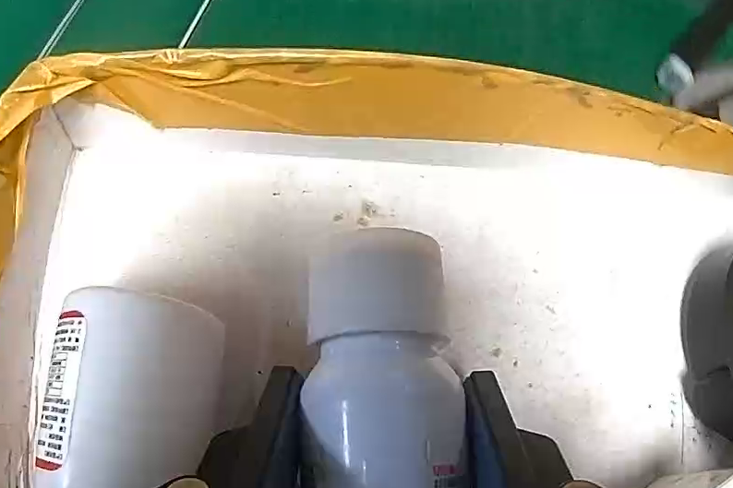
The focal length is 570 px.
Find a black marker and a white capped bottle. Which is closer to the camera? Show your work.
Black marker: pixel (713, 27), depth ≈ 21.5 cm
White capped bottle: pixel (379, 433), depth ≈ 9.1 cm
Compare the depths: 9.1 < 21.5
Closer: white capped bottle
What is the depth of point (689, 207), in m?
0.169
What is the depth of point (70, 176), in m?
0.130
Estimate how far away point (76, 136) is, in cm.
13.1
